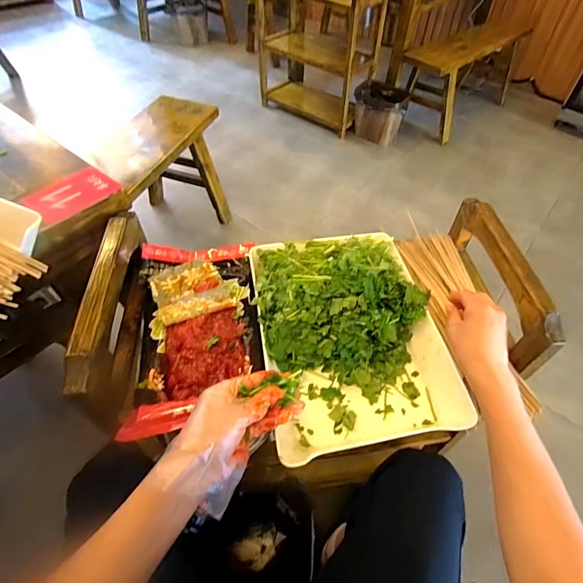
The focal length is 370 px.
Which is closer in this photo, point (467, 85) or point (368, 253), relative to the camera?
point (368, 253)

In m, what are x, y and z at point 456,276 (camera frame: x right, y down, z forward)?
(0.280, -0.025, 0.607)

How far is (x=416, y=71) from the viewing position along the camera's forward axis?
1821 mm

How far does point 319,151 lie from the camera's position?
1.93 m

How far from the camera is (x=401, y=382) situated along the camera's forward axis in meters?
0.50

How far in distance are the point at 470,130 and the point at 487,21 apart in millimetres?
875

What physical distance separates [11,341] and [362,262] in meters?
0.56

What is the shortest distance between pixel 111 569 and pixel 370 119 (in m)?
1.98

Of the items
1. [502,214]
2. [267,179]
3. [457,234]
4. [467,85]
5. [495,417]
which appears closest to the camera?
[495,417]

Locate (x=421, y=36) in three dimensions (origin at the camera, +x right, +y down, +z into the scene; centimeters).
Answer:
(83.7, -163.6, 228.3)

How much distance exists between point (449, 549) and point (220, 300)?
0.47 metres

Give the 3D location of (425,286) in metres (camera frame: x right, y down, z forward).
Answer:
(0.224, -0.009, 0.605)

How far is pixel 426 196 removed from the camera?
1.62 metres

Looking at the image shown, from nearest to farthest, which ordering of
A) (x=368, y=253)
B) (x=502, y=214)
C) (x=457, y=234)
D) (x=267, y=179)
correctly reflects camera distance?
1. (x=368, y=253)
2. (x=457, y=234)
3. (x=502, y=214)
4. (x=267, y=179)

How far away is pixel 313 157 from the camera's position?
190.3 cm

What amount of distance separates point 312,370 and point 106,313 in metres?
0.27

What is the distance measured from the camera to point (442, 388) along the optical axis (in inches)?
18.87

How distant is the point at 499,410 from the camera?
1.203ft

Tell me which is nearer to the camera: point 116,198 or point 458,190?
point 116,198

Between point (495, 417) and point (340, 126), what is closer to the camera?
point (495, 417)

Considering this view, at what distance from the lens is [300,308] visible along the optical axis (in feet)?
1.66

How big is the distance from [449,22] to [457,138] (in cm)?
98.6

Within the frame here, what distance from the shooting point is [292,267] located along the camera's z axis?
54.3 centimetres
